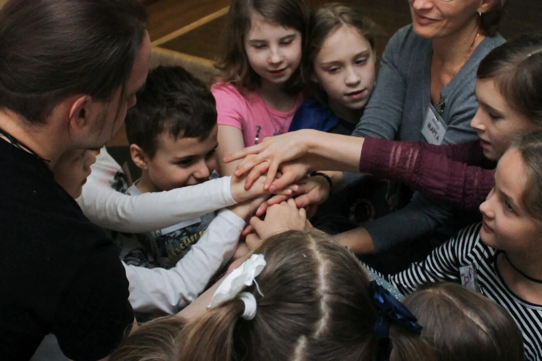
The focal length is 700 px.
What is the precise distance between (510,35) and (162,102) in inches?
113

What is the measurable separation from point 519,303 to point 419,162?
373mm

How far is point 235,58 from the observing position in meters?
1.91

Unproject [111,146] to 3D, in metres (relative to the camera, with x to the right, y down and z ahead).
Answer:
(-0.66, -0.14, 2.86)

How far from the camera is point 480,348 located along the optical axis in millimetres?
1142

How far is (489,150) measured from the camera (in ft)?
5.07

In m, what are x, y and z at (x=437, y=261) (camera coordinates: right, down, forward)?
(0.38, 0.19, 1.60)

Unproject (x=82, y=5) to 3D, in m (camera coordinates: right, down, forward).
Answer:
(-0.29, -0.27, 1.07)

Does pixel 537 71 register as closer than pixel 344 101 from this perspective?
Yes

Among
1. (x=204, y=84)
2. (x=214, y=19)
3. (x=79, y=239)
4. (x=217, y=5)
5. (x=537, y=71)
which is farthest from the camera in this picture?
(x=217, y=5)

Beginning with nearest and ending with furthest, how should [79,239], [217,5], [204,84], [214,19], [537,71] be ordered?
[79,239] → [537,71] → [204,84] → [214,19] → [217,5]

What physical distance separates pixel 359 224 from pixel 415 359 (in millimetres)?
989

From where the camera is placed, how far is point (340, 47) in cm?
182

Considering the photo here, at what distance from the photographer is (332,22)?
6.05ft

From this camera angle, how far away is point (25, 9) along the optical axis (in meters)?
1.06

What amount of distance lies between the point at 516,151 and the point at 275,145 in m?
0.56

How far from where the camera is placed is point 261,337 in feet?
3.01

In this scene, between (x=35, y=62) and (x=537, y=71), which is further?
(x=537, y=71)

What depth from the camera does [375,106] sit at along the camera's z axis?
183 centimetres

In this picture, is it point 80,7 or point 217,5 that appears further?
point 217,5

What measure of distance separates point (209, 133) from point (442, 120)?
57cm

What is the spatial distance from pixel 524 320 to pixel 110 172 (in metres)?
1.00

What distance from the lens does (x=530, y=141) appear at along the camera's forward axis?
4.31 ft
